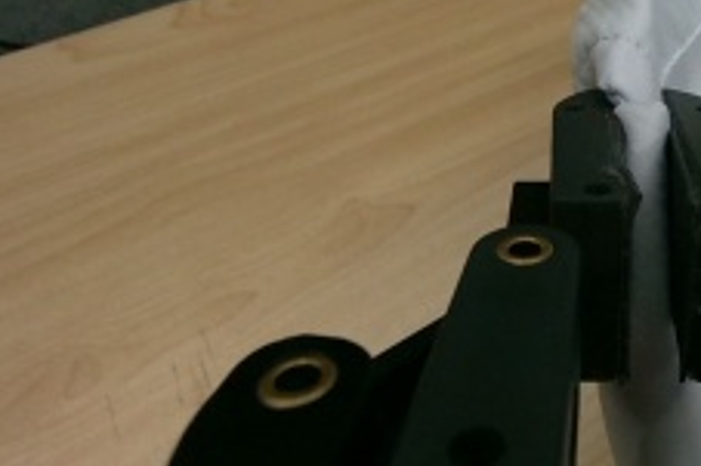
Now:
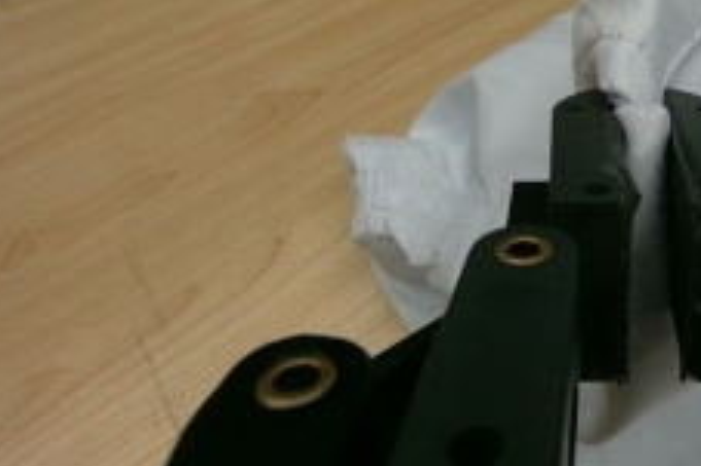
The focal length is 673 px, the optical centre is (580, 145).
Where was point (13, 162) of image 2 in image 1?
[80, 256]
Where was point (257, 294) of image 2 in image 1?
hidden
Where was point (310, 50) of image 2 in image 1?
[402, 153]
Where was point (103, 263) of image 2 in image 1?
[172, 403]
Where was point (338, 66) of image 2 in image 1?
[432, 177]
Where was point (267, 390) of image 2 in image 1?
on the gripper
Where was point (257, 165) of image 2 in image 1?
[344, 294]
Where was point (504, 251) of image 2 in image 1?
on the gripper
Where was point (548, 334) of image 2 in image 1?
on the gripper
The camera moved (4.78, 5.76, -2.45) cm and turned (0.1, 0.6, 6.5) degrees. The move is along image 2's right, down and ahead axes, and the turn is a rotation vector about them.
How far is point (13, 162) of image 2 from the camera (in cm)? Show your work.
Same point in image 1: (80, 256)
Lens distortion: small
With the camera's turn undone = (80, 256) rotated by (-0.1, -0.6, -6.5) degrees = (85, 315)
Disparity in y = 315 - 162 = 153 px
Pixels from centre = 315 - 145 = 170 px
Depth = (focal length · move down - pixels from centre · move ahead) / disparity = (673 · 5.76 - 170 · (-2.45)) / 153 = (3876.48 - (-416.5)) / 153 = 4292.98 / 153 = 28.1 cm
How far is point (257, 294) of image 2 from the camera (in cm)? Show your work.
Same point in image 1: hidden, so can't triangulate
Depth by eye ≈ 23.5 cm
